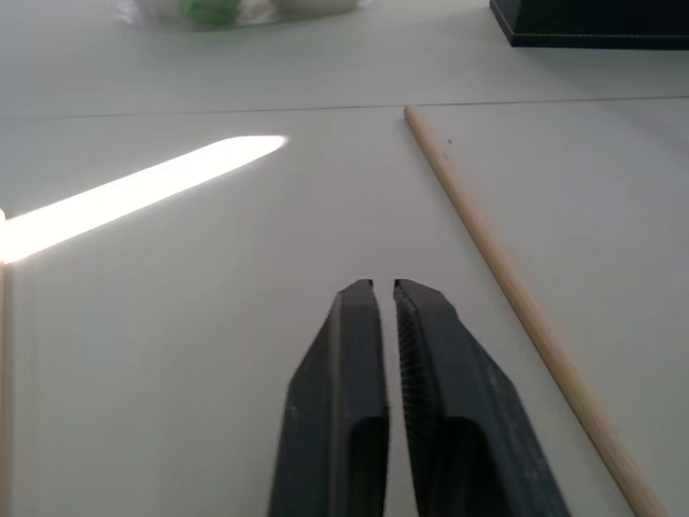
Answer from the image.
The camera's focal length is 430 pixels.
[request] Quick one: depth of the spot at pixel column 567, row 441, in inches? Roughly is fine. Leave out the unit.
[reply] 4
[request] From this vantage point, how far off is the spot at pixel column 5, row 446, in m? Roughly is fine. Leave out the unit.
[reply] 0.11
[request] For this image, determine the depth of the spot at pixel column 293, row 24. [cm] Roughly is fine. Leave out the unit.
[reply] 35
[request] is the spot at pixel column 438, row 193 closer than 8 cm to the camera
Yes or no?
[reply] No
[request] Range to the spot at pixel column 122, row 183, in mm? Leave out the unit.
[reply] 195
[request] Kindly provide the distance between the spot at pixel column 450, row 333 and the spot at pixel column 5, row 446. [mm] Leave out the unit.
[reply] 124
